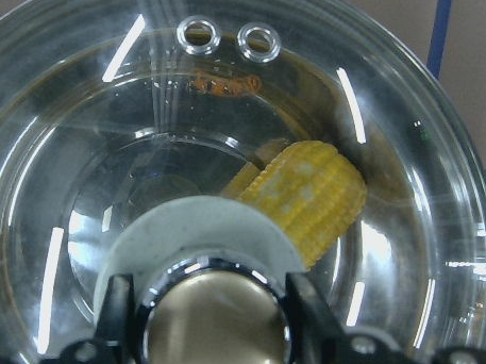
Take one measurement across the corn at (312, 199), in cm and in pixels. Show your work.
Actual size ≈ 5.2 cm
Opposite edges: (272, 160), (345, 231)
Size in pixels = √((345 − 272)² + (231 − 160)²) = 102 px
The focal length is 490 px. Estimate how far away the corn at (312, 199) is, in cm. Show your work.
Distance from the camera = focal length × actual size / size in pixels = 490 × 5.2 / 102 = 25.0 cm
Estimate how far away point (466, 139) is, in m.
0.200
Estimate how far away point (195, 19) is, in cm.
22.6
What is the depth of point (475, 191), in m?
0.198
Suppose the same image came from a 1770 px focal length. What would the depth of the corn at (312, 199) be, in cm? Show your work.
Distance from the camera = focal length × actual size / size in pixels = 1770 × 5.2 / 102 = 90.2 cm
